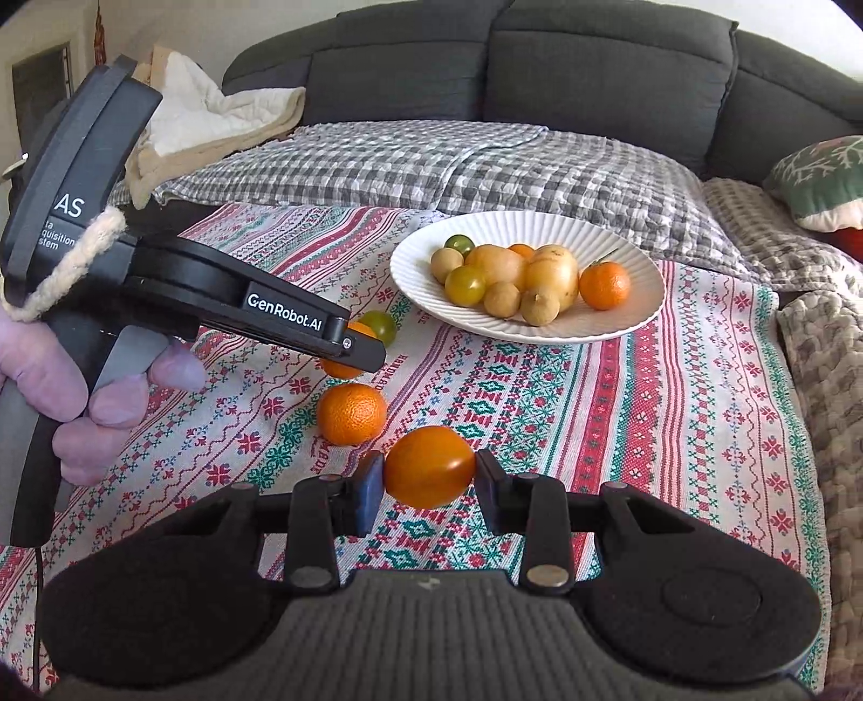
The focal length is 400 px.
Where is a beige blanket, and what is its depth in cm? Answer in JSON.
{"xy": [199, 125], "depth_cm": 91.5}
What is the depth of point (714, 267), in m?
0.302
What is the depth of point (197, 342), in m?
0.289
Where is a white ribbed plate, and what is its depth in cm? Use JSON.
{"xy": [642, 308], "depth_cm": 24.2}
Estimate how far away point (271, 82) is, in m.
1.042
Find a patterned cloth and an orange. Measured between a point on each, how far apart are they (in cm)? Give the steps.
Patterned cloth: at (684, 407), depth ≈ 20.9 cm
Orange: at (351, 412), depth ≈ 19.9 cm
Difference in the image plane ≈ 19.6 cm
Depth difference = 20.9 - 19.9 = 1.0 cm
Total distance = √(difference in the image plane² + depth difference²) = √(19.6² + 1.0²) = 19.6 cm
